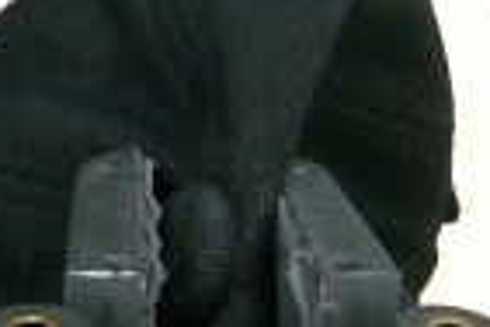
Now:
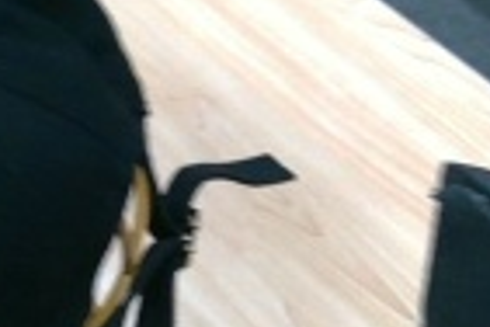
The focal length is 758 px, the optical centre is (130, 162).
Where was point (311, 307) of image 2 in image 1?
out of view
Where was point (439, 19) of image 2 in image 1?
out of view
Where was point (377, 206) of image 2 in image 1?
out of view
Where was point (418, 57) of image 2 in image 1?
out of view
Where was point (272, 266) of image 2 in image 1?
out of view
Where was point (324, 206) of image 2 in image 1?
out of view
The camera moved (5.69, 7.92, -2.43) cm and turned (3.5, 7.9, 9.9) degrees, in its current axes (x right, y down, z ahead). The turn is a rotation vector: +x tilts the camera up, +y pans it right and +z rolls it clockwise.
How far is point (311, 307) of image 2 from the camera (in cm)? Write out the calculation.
Same point in image 1: out of view, so can't triangulate
Depth ≈ 43.0 cm
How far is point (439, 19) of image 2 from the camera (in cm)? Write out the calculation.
Same point in image 1: out of view, so can't triangulate
Depth ≈ 138.4 cm
